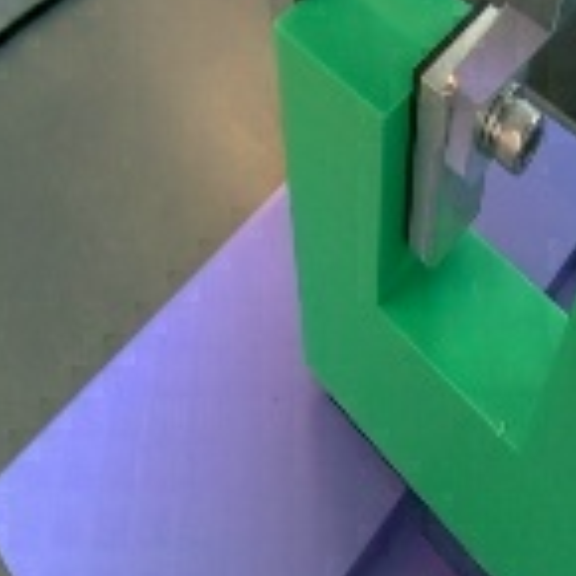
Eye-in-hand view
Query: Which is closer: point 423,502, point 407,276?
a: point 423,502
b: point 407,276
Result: b
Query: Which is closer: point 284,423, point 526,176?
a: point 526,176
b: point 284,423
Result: b
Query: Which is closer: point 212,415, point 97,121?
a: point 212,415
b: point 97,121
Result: a
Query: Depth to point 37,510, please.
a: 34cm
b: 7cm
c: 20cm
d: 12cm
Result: c
